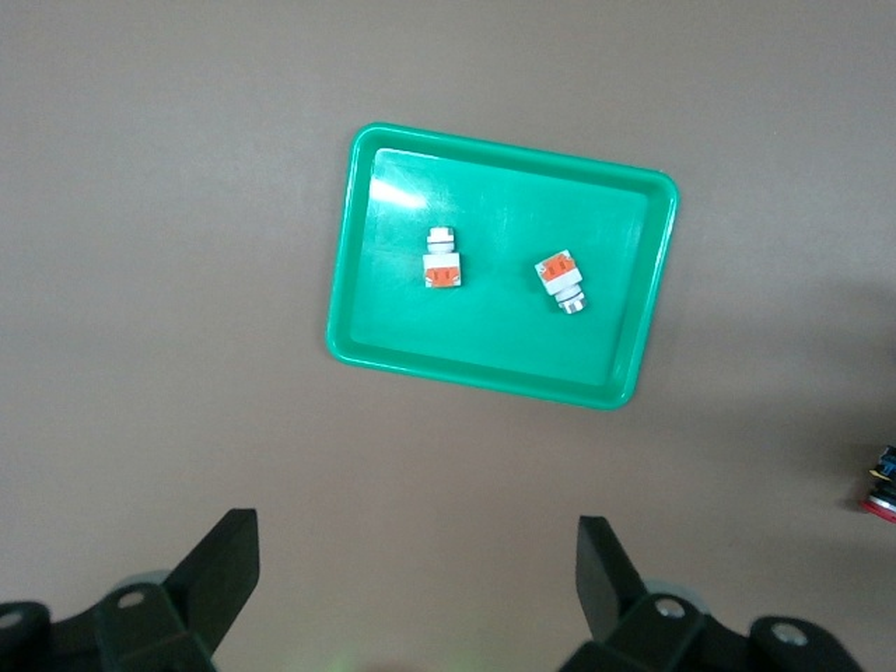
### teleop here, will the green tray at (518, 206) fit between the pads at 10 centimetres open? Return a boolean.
False

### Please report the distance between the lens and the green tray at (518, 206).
Approx. 57.4 centimetres.

